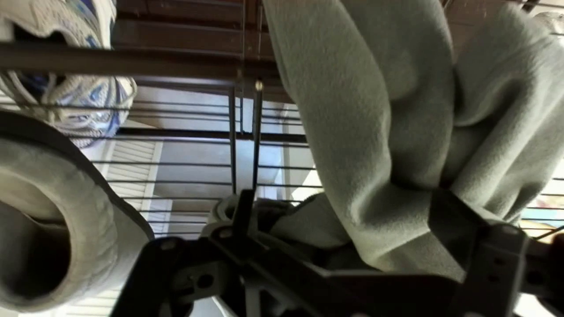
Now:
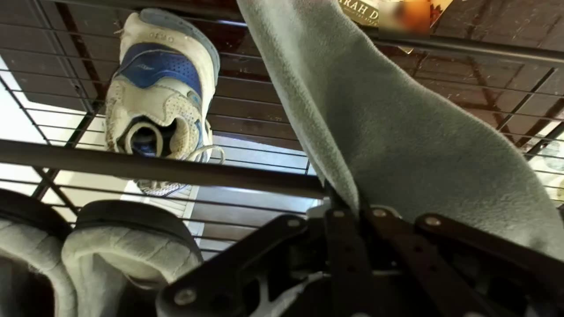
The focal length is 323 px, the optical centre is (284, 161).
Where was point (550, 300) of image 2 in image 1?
on the gripper
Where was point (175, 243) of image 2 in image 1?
[51, 155]
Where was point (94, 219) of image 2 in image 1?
out of view
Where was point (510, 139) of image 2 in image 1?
hidden
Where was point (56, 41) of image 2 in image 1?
out of view
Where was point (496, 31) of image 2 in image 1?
out of view
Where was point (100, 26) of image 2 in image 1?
out of view
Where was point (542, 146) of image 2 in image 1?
hidden
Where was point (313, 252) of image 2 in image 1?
on the gripper
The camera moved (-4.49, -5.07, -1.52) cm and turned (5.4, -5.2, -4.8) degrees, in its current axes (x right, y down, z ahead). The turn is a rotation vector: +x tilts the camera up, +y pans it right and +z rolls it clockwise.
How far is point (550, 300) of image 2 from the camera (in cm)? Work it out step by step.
Match in image 1: it moves with the camera, so can't triangulate
Estimated depth ~ 8.7 cm
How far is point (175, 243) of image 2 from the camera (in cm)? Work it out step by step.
Match in image 1: (51, 155)
Lens distortion: small
With the camera's turn undone = (51, 155) rotated by (-5.4, 5.2, 4.8) degrees = (93, 168)
Shift in x = 93 - 175 = -82 px
Pixels from centre = 93 - 284 = -191 px
Depth = (focal length * move right - pixels from centre * move ahead) / shift = (323 * (-4.49) - (-191) * (-1.52)) / (-82) = (-1450.27 - 290.32) / (-82) = -1740.59 / (-82) = 21.2 cm
